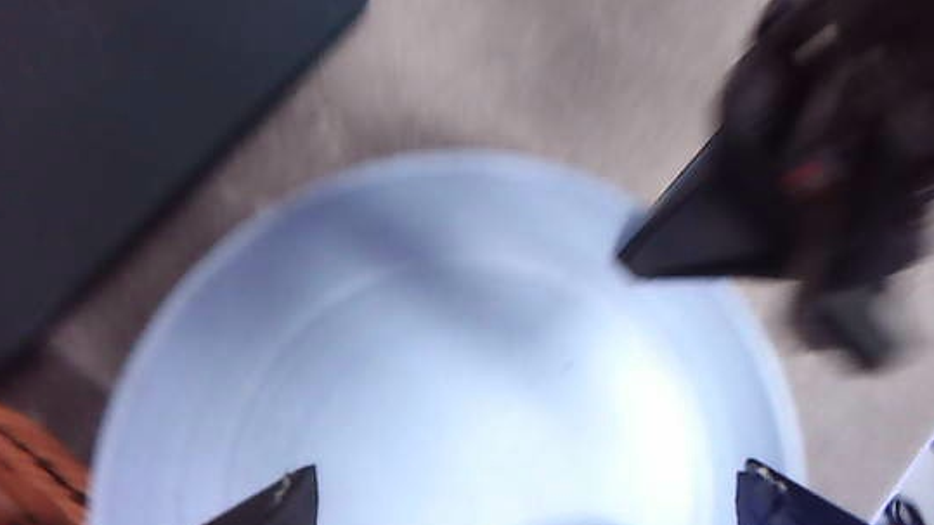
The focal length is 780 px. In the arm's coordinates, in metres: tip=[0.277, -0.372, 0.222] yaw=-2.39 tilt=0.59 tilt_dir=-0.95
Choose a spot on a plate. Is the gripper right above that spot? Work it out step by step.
Plate: at (434, 364)
Where the gripper would land: (493, 502)
Offset right in the image ≈ -0.025 m
Offset up in the image ≈ 0.058 m
Image right, in the arm's axes = (cos(yaw), sin(yaw)) = (cos(-2.39), sin(-2.39)) = (-0.731, -0.683)
Image up, in the arm's axes = (-sin(yaw), cos(yaw)) = (0.683, -0.731)
Move = offset right × image right + offset up × image up = -0.025 × (-0.731, -0.683) + 0.058 × (0.683, -0.731) = (0.058, -0.025) m
New position = tip + move = (0.277, -0.372) + (0.058, -0.025) = (0.335, -0.397) m
Length of the move = √(0.058² + (-0.025)²) = 0.063 m
Lined up (within 0.02 m)? 0.063 ≥ 0.02, so no
